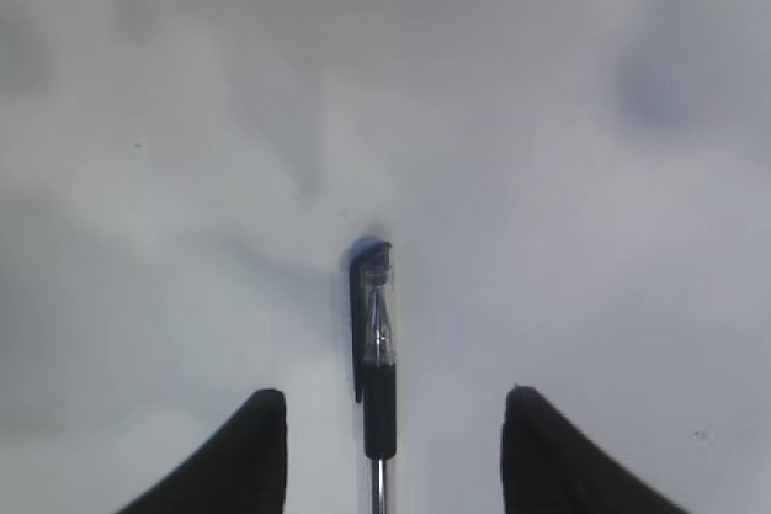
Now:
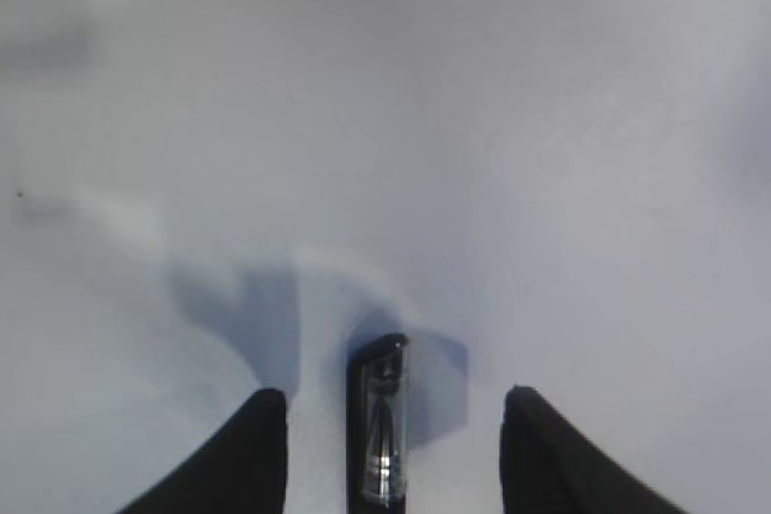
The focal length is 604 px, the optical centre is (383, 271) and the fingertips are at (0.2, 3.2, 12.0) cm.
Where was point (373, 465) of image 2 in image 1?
[372, 337]
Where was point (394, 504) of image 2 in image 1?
[387, 366]
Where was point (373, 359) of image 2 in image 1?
[368, 258]
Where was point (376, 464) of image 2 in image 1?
[373, 336]
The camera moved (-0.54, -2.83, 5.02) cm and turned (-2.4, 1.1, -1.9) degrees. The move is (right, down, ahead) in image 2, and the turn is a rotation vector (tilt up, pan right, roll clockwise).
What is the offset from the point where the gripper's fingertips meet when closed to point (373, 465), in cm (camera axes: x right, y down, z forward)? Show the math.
Same point in image 1: (372, 337)
Lens distortion: small
Corrected for the turn = (372, 337) rotated by (2.4, -1.1, 1.9) degrees = (359, 311)
Disparity in y = 311 - 465 = -154 px
Pixels from centre = 311 - 271 = 40 px
Depth = (focal length * move down - pixels from centre * move ahead) / disparity = (604 * (-2.83) - 40 * 5.02) / (-154) = (-1709.32 - 200.8) / (-154) = -1910.12 / (-154) = 12.4 cm
Right of the camera = (x - centre x) * depth / focal length = (373 - 383) * 12.4 / 604 = -0.2 cm
Down from the camera = (y - centre y) * depth / focal length = (465 - 271) * 12.4 / 604 = 4.0 cm
From the fingertips = (right, down, depth) - fingertips = (-0.2, 4.0, 12.4) - (0.2, 3.2, 12.0) = (-0.4, 0.8, 0.4) cm
If I closed now, would that point be between the fingertips? yes
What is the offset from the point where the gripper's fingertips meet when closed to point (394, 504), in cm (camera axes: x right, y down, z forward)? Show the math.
Same point in image 1: (387, 366)
Lens distortion: small
Corrected for the turn = (387, 366) rotated by (2.4, -1.1, 1.9) degrees = (373, 340)
Disparity in y = 340 - 504 = -164 px
Pixels from centre = 340 - 271 = 69 px
Depth = (focal length * move down - pixels from centre * move ahead) / disparity = (604 * (-2.83) - 69 * 5.02) / (-164) = (-1709.32 - 346.38) / (-164) = -2055.7 / (-164) = 12.5 cm
Right of the camera = (x - centre x) * depth / focal length = (394 - 383) * 12.5 / 604 = 0.2 cm
Down from the camera = (y - centre y) * depth / focal length = (504 - 271) * 12.5 / 604 = 4.8 cm
From the fingertips = (right, down, depth) - fingertips = (0.2, 4.8, 12.5) - (0.2, 3.2, 12.0) = (0.0, 1.6, 0.5) cm
If I closed now, would that point be between the fingertips? maybe
